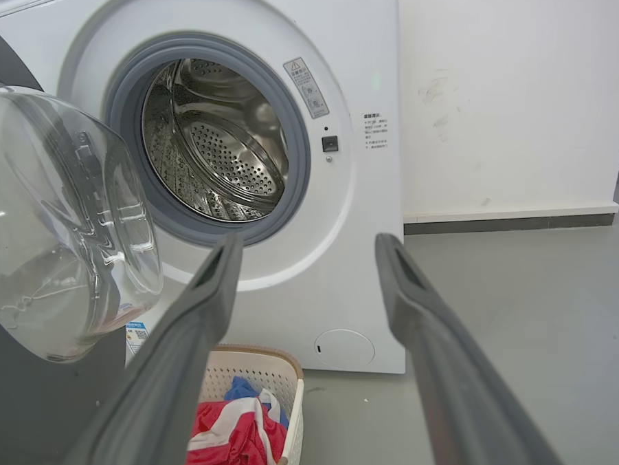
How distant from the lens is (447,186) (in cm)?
107.6

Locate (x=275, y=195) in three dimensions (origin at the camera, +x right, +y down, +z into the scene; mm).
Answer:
(-99, -104, 954)

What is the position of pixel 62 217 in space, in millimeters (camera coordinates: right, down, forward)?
(-228, -14, 305)

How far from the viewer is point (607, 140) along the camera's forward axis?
37.00 inches

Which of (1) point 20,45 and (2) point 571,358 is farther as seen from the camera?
(2) point 571,358

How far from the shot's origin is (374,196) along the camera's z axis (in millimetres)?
495

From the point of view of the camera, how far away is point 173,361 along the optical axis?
7.2 cm

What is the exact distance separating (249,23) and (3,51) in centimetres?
27.0

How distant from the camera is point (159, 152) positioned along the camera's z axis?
83.6 cm

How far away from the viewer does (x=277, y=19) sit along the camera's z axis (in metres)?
0.415

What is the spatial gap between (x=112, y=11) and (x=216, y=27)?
0.150 meters

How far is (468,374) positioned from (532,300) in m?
0.926

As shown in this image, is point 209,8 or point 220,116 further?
point 220,116

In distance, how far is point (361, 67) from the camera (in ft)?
1.362

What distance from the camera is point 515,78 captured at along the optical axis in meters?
0.905

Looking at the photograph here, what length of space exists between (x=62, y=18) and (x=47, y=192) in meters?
0.321

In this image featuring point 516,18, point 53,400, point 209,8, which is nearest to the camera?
point 53,400

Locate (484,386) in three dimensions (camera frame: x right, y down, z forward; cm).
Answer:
(3.3, 2.9, 6.5)

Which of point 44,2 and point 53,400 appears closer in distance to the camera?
point 53,400

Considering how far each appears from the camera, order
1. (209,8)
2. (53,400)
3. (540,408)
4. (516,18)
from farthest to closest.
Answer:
1. (516,18)
2. (540,408)
3. (209,8)
4. (53,400)

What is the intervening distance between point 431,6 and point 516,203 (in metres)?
0.628

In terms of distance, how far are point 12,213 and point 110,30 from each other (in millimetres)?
336

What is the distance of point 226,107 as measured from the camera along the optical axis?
2.857 ft
